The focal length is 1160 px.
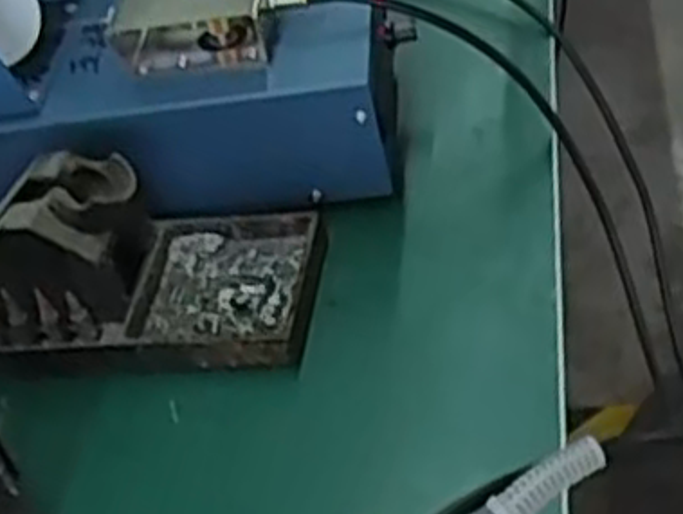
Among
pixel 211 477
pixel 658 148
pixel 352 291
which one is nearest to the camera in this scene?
pixel 211 477

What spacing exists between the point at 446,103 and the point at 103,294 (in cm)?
20.9

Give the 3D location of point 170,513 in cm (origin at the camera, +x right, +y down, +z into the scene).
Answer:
(-6.0, 9.1, 44.1)

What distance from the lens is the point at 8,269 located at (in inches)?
18.60

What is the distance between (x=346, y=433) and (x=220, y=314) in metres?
0.078

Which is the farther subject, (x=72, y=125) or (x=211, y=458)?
(x=72, y=125)

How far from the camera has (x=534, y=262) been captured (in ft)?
1.592

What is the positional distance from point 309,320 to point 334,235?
0.053m

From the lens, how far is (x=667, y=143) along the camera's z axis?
67.12 inches

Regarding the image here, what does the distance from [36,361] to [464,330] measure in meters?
0.170

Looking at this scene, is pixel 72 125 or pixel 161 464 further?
pixel 72 125

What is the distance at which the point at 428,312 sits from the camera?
490mm

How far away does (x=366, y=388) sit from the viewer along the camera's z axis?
0.469 m

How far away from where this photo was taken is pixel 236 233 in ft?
1.731

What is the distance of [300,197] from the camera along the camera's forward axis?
21.05 inches

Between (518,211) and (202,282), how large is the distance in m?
0.140

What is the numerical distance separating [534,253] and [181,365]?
0.150m

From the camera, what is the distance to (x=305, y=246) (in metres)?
0.508

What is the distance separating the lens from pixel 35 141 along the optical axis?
51.8 centimetres

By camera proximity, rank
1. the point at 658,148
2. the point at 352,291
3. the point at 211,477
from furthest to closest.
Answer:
the point at 658,148, the point at 352,291, the point at 211,477

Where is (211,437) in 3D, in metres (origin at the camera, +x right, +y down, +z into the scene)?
(-0.048, 0.067, 0.459)

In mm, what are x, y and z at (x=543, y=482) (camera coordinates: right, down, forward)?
(53, 59, 305)

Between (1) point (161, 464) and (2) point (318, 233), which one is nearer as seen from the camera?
(1) point (161, 464)
